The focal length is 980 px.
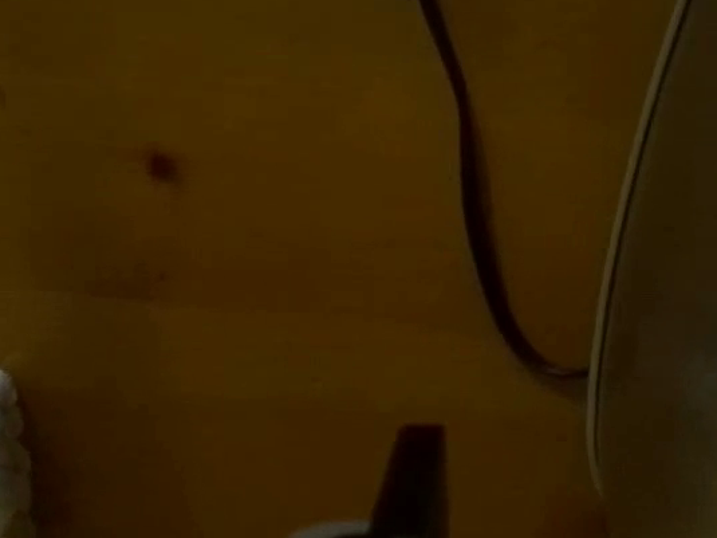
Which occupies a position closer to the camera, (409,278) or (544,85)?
(544,85)

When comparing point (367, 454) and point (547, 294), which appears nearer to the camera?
point (547, 294)

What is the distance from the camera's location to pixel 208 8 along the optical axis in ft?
1.130

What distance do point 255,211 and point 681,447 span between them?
0.204 metres

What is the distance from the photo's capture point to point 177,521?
41.6 cm

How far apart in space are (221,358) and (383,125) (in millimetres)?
112

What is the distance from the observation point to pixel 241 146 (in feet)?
1.169

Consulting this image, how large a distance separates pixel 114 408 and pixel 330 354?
9.3 cm

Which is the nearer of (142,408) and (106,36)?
(106,36)

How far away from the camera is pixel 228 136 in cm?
35.7

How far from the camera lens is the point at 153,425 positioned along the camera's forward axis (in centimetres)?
40.4

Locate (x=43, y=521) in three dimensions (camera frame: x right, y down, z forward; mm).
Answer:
(-128, 106, 433)

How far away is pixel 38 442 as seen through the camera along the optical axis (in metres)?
0.420

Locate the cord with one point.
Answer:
[469, 177]

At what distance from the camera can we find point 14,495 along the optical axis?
0.417 m

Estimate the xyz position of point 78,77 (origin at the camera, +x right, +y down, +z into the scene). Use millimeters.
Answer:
(-94, -65, 365)

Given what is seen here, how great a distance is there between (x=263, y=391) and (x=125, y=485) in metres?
0.077

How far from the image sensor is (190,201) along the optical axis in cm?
36.8
